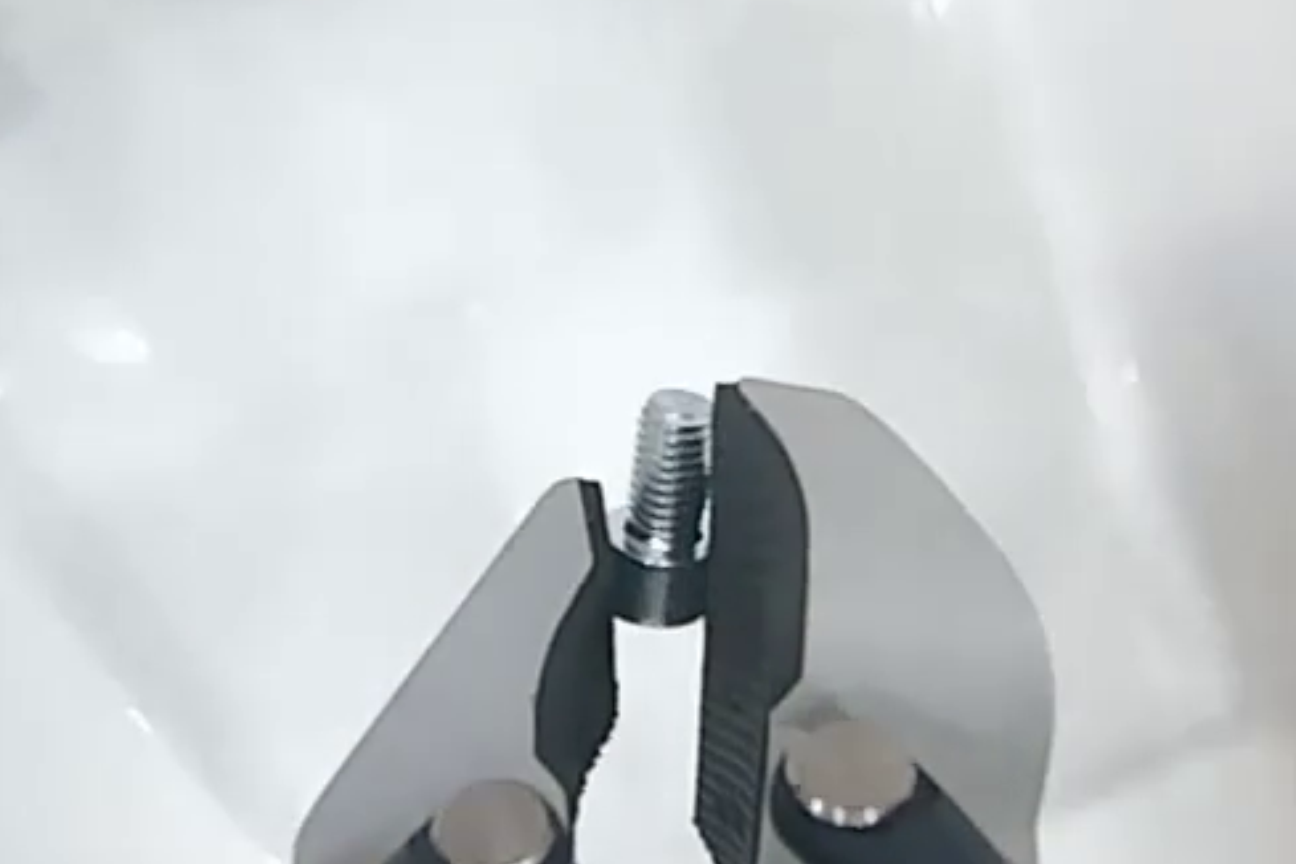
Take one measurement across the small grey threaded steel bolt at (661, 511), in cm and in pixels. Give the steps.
True span ≈ 2.3 cm
Endpoints: (653, 627), (670, 387)
Span in the image = sqrt((670 - 653)^2 + (627 - 387)^2) = 241 px
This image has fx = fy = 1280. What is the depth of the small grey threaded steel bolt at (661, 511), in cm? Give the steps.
Depth = focal length * true span / span in the image = 1280 * 2.3 / 241 = 12.2 cm
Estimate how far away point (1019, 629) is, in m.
0.098
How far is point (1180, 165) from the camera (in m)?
0.188
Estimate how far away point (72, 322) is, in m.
0.190
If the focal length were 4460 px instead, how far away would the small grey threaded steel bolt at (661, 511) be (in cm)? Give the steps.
Depth = focal length * true span / span in the image = 4460 * 2.3 / 241 = 42.6 cm
